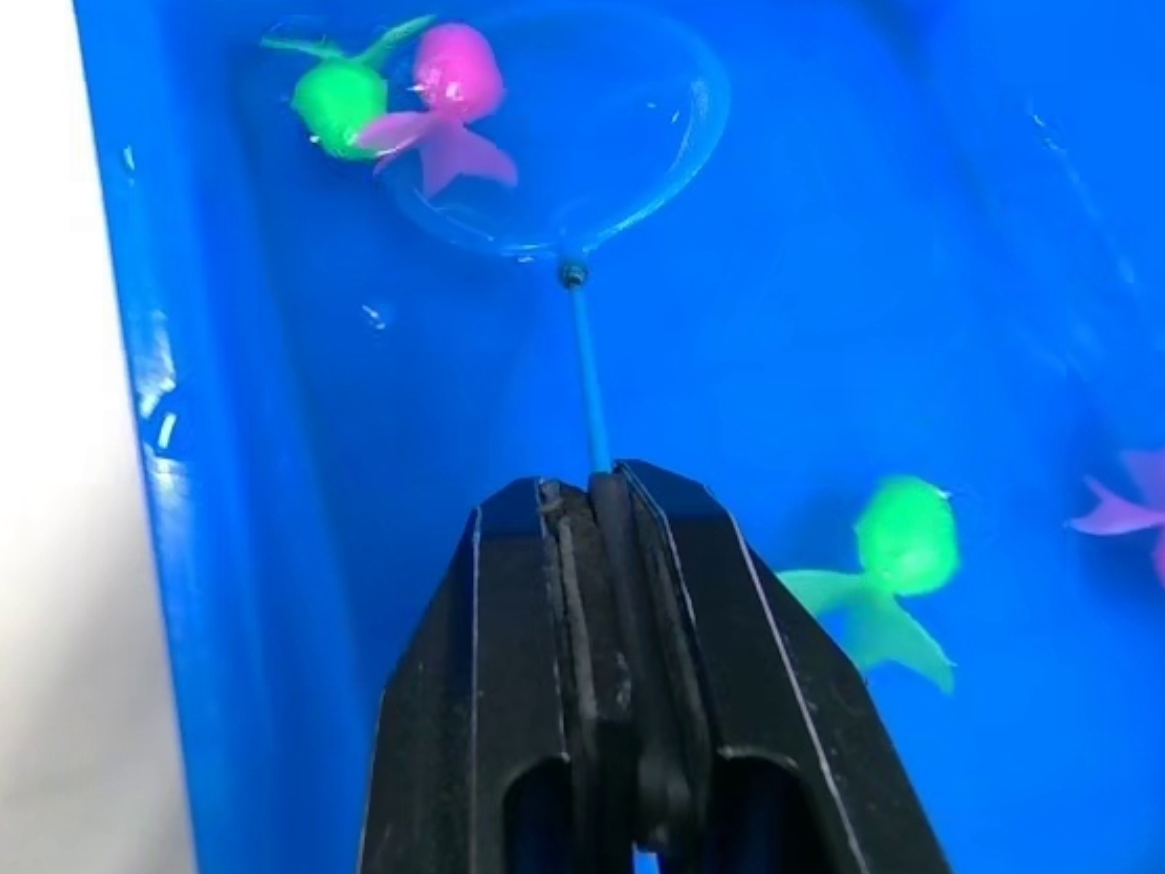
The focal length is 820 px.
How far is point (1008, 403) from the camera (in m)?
0.17
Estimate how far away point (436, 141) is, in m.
0.16
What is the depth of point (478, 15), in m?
0.17
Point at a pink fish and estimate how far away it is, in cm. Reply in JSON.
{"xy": [457, 74], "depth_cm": 16.0}
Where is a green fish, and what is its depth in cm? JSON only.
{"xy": [904, 529], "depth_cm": 14.6}
